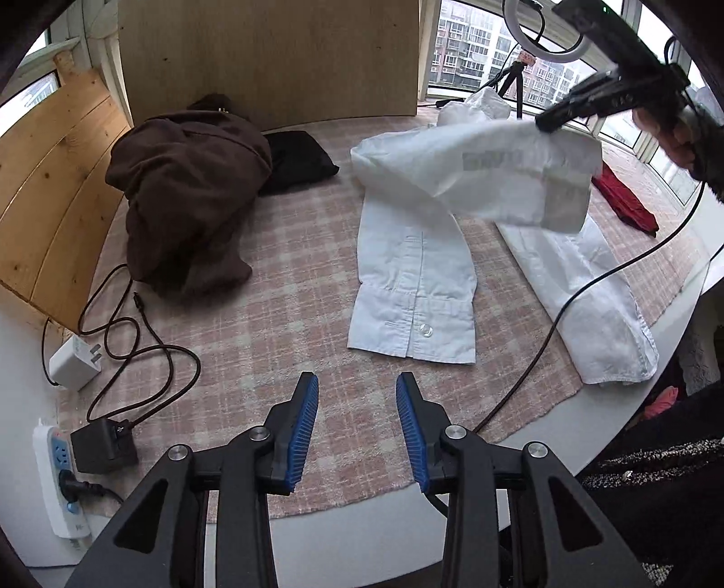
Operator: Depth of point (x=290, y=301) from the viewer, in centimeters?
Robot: 24.8 centimeters.
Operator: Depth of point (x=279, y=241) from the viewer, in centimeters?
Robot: 28.3 centimeters.
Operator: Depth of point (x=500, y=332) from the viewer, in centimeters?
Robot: 23.9 centimeters.
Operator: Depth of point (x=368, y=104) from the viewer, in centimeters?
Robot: 44.0 centimeters.
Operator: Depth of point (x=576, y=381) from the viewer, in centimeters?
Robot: 21.4 centimeters.
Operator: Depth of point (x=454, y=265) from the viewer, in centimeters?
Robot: 26.4 centimeters.
